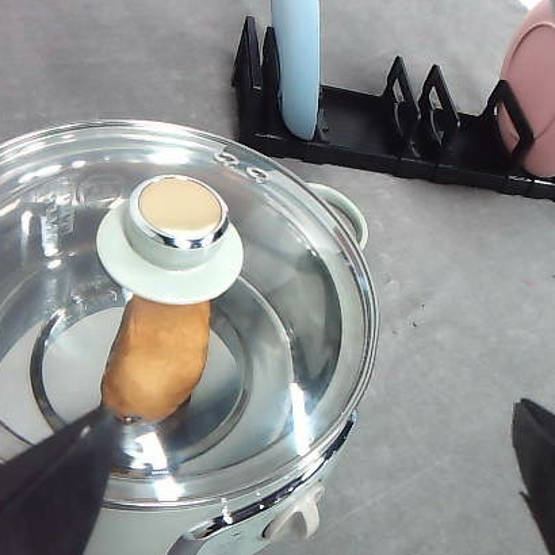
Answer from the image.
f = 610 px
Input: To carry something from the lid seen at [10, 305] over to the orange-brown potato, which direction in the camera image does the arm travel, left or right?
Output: Right.
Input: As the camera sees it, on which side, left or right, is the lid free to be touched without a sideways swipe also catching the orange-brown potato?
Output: Left.
